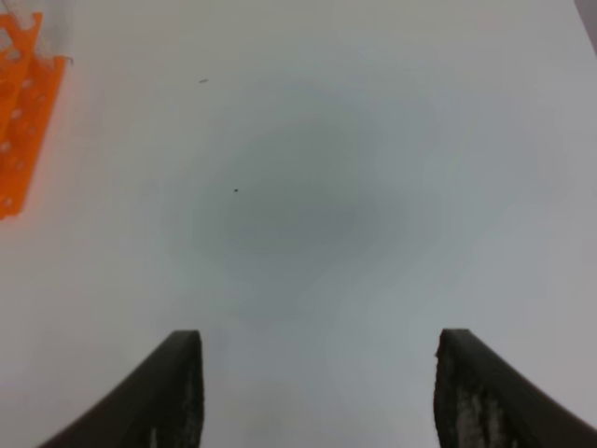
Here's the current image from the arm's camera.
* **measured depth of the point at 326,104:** 48 cm
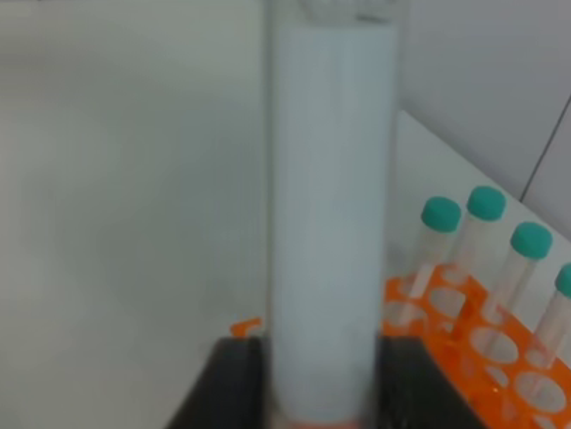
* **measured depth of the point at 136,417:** 43 cm
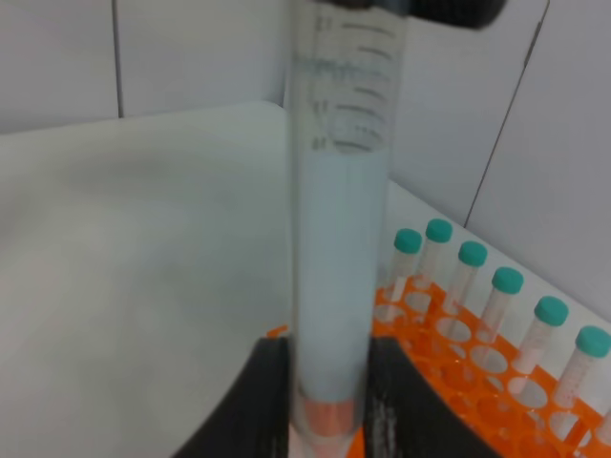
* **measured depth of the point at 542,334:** 39 cm
